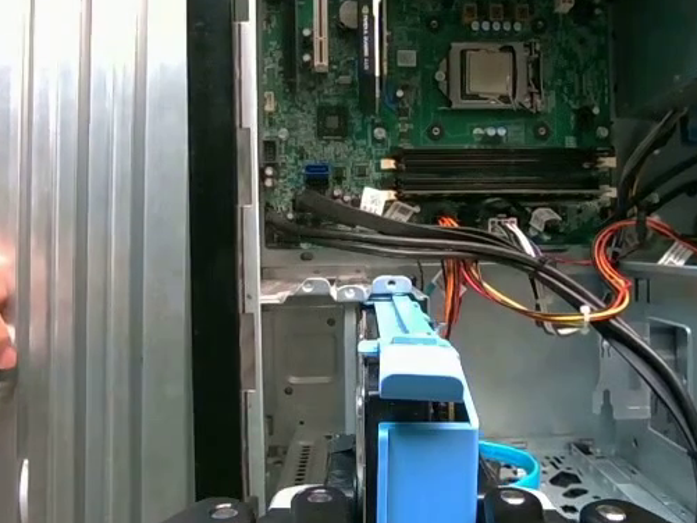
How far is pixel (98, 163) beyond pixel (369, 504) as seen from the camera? About 278 mm.
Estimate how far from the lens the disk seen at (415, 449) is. Roughly 112 mm from the viewpoint.
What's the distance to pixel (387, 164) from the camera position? It's roughly 357 mm from the lens.
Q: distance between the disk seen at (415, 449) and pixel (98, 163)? About 359 mm, straight-line.
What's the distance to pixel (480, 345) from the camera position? Depth: 398 mm.
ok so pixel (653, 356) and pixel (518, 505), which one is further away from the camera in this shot That would be pixel (653, 356).
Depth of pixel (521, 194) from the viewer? About 348 mm.
